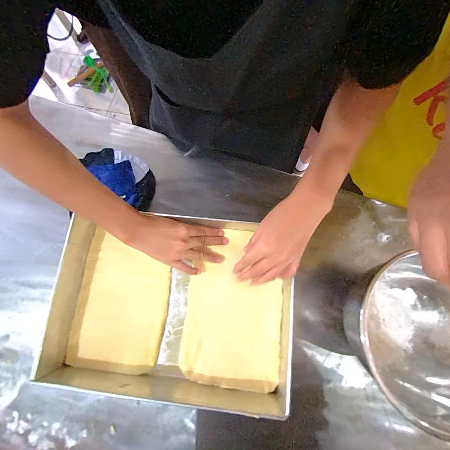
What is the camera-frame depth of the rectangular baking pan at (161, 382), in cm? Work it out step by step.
Opposite edges: (50, 298), (291, 363)
Real span across the line of sight ~ 41.1 cm
Apparent span = sqrt((291 - 50)**2 + (363 - 298)**2) = 250 px
Focal length ~ 220 px
Distance from the camera = focal length * real span / apparent span = 220 * 41.1 / 250 = 36.2 cm
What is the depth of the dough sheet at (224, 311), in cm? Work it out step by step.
Opposite edges: (247, 231), (226, 388)
Real span across the line of sight ~ 27.0 cm
Apparent span = sqrt((247 - 226)**2 + (388 - 231)**2) = 158 px
Distance from the camera = focal length * real span / apparent span = 220 * 27.0 / 158 = 37.6 cm
